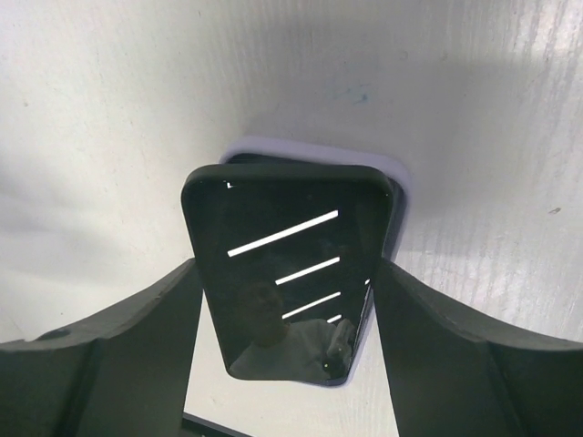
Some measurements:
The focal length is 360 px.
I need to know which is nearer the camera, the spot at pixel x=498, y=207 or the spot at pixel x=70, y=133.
The spot at pixel x=498, y=207.
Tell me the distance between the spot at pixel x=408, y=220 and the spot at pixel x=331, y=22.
Approx. 80 millimeters.
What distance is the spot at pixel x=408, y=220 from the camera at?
Approx. 147 millimeters.
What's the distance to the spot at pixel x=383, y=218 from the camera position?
Approx. 131 millimeters.
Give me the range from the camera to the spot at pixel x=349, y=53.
Approx. 121 millimeters.
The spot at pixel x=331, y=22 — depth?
Approx. 118 millimeters.
